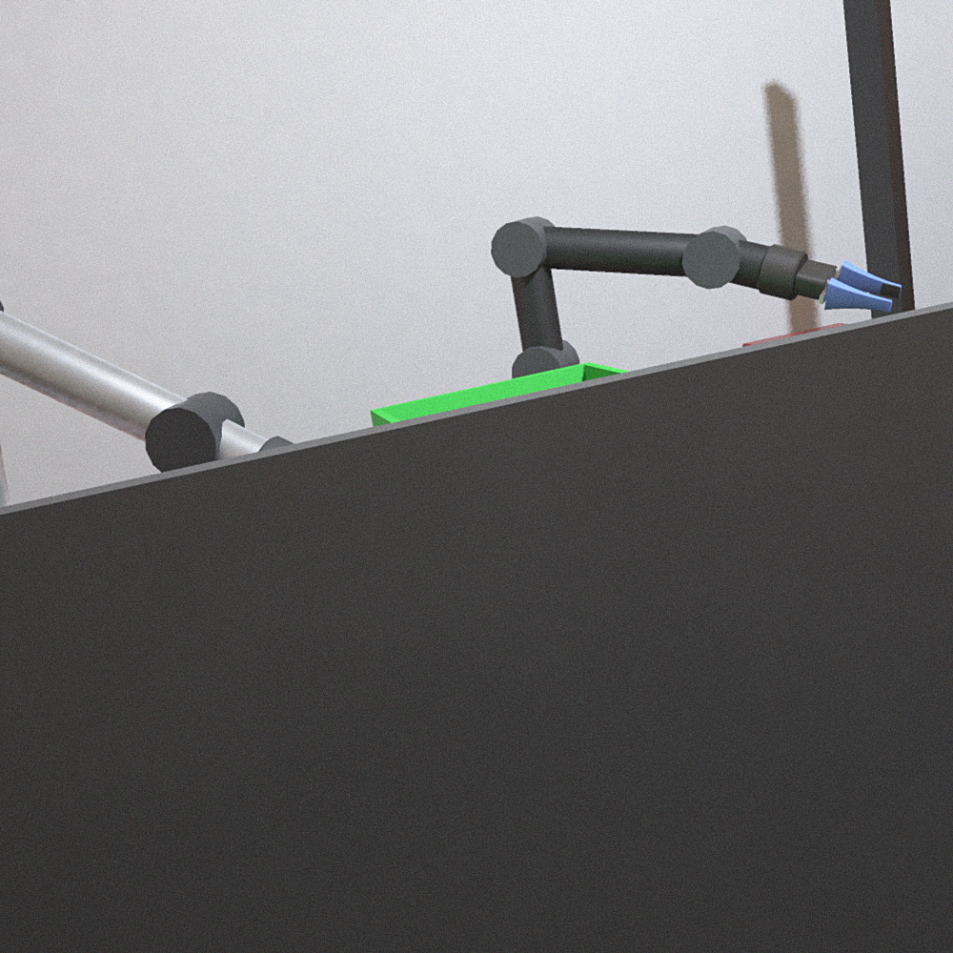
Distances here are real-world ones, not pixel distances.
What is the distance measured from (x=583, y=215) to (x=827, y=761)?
3063 mm

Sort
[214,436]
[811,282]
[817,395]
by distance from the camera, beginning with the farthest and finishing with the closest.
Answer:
[811,282], [214,436], [817,395]

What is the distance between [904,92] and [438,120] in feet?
4.64

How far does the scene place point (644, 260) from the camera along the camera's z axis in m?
1.61

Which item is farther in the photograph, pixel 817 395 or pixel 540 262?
pixel 540 262

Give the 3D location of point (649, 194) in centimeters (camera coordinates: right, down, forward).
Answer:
(53.2, -86.6, 364.5)

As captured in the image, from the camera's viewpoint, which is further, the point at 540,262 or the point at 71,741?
the point at 540,262

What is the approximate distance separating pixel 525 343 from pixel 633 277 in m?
2.10

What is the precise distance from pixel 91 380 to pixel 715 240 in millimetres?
852

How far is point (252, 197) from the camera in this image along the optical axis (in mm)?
3618

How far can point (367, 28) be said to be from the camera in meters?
3.51

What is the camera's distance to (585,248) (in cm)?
162.7

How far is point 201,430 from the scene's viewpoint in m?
1.08

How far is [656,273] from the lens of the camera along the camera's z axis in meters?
1.63

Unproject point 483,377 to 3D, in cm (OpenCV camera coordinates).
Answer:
(2.3, -31.3, 376.4)

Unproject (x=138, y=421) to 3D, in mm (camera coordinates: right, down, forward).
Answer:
(-313, -51, 1099)

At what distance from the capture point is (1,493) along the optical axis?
115.0 centimetres

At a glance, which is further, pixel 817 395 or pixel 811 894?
pixel 811 894

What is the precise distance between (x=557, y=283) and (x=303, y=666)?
314.9 cm

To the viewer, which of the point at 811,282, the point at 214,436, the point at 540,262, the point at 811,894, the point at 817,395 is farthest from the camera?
the point at 540,262

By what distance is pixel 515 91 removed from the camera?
3565mm

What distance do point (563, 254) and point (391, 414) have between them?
0.35 meters

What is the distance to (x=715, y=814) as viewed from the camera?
741mm
